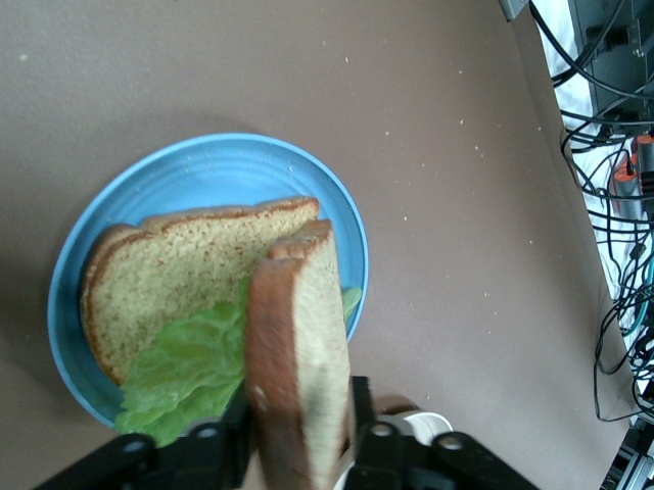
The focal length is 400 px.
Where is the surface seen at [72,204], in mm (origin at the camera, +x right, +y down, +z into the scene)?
(-134, -23, 204)

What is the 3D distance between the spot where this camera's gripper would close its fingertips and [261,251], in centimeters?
10.9

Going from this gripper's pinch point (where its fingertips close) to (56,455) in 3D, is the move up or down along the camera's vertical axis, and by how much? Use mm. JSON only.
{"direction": "down", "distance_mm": 59}

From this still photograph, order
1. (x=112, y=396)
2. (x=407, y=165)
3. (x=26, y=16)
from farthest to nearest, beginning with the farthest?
(x=407, y=165)
(x=112, y=396)
(x=26, y=16)

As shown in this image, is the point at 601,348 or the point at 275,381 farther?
the point at 601,348

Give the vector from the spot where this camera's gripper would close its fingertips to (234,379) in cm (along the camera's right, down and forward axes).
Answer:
(-3.4, -0.3, 1.7)

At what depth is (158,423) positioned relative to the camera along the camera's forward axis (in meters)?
0.173

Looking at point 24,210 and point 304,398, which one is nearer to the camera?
point 304,398

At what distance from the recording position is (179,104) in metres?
0.221

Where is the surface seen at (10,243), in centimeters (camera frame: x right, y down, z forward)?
(-15.8, -0.3, 19.3)

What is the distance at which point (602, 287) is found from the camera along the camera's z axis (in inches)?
26.72

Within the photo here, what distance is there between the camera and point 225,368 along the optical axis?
0.604ft

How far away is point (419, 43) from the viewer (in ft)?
1.012

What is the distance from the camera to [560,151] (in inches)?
18.79

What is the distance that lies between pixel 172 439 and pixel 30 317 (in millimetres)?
108

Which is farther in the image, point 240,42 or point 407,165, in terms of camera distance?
point 407,165

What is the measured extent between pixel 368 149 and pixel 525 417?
54.5 cm

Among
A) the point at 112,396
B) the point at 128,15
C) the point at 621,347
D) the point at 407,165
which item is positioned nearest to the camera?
the point at 128,15

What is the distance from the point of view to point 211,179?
0.235 m

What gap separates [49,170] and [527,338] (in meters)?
0.575

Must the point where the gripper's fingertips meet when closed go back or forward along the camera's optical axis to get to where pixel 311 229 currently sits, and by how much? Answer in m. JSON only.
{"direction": "forward", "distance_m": 0.088}

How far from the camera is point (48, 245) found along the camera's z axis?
0.203 metres

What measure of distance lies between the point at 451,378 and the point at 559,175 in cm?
28.5

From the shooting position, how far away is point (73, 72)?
0.624 ft

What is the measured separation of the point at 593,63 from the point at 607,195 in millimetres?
192

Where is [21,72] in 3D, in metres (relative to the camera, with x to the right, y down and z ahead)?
(-0.141, -0.081, 0.180)

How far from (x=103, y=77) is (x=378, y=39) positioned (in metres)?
0.185
